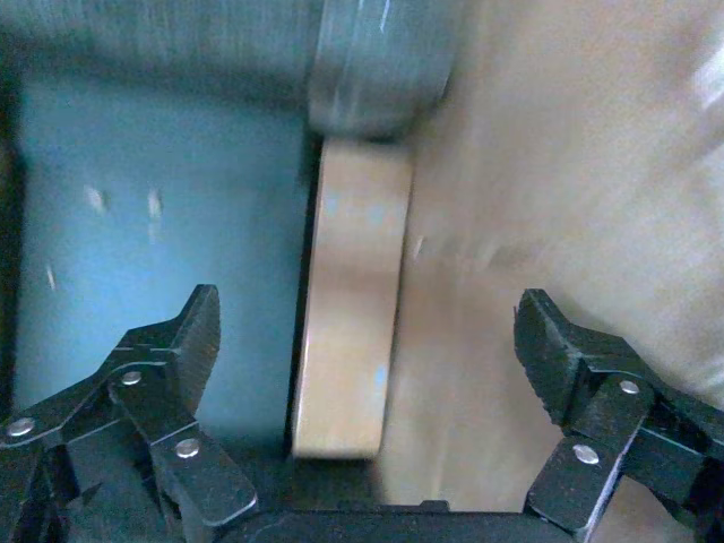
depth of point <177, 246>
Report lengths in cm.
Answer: Approximately 30.6 centimetres.
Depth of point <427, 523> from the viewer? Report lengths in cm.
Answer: 7.0 centimetres, roughly.
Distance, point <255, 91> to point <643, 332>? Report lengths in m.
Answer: Around 0.225 metres.
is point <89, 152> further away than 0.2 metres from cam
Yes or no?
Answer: Yes.
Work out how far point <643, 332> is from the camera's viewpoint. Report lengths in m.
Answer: It's roughly 0.133 metres from the lens.
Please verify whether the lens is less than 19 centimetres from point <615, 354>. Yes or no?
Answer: Yes.
